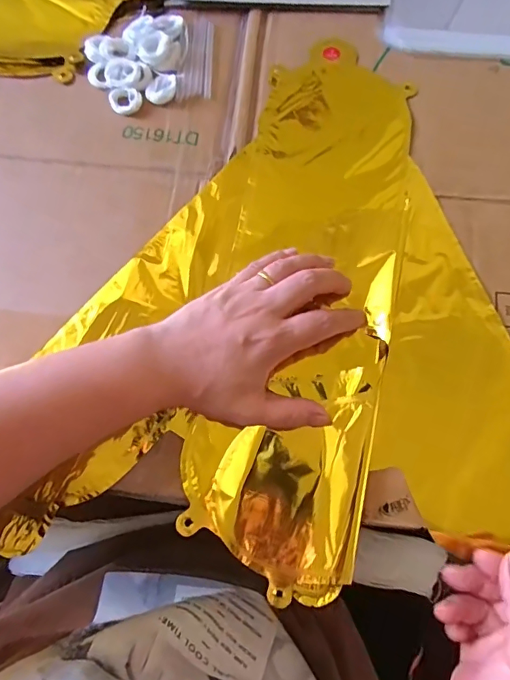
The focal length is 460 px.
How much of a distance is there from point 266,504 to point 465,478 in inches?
5.40

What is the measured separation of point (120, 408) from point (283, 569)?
5.83 inches

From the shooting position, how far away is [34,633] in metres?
0.340

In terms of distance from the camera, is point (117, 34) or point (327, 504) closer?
point (327, 504)

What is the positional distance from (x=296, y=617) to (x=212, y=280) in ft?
0.908

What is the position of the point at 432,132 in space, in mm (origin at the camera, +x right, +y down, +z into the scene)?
(147, -172, 383)

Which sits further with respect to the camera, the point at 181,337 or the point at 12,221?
the point at 12,221

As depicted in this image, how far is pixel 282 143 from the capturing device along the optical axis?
1.249 ft

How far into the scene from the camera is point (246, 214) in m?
0.365

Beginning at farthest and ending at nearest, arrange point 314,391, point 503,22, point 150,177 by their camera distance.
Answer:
point 503,22 > point 150,177 > point 314,391

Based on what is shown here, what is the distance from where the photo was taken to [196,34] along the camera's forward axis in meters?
0.414

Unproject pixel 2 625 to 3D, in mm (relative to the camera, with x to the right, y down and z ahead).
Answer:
(-187, 212, 343)

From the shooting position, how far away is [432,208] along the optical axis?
0.358 metres

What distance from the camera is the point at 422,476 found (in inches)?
12.43

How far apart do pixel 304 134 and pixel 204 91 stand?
0.097 metres

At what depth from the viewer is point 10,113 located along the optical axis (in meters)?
0.400

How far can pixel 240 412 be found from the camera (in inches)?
11.90

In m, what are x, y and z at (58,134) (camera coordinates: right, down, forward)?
(-0.165, -0.172, 0.388)

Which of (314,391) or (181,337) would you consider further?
(314,391)

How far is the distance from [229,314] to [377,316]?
0.111 m

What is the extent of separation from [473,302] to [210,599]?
293mm

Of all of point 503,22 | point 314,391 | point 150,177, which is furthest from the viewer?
point 503,22

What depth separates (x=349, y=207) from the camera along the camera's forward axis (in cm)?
36.0
